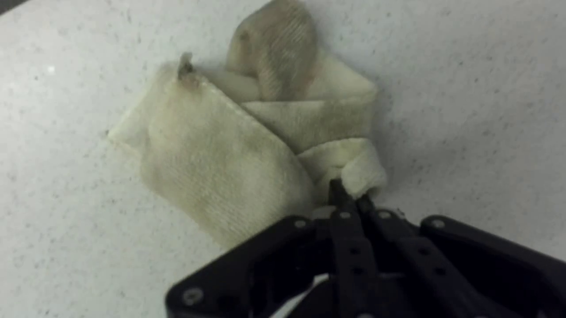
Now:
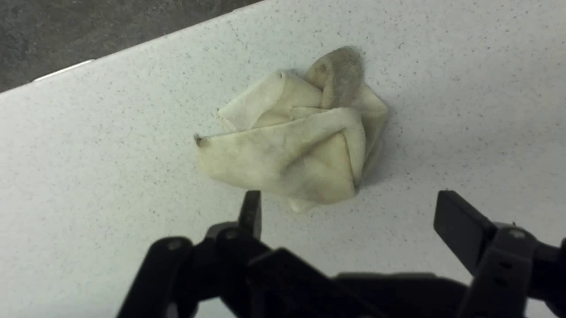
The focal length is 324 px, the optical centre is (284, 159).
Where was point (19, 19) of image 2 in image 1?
out of view
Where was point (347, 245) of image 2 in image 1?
hidden
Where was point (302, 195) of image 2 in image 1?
hidden
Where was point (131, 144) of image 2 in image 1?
out of view
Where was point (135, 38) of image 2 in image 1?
hidden
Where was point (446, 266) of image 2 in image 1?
hidden
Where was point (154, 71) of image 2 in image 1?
out of view
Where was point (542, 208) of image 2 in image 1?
out of view
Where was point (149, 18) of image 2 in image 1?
hidden
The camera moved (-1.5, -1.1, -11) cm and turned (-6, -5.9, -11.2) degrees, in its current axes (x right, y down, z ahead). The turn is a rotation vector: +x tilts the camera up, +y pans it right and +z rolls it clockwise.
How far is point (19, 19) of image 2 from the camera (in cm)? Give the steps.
In image 1: out of view, so can't triangulate
Estimated depth ~ 112.1 cm
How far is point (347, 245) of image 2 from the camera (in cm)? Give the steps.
In image 1: hidden, so can't triangulate
Estimated depth ~ 37.6 cm
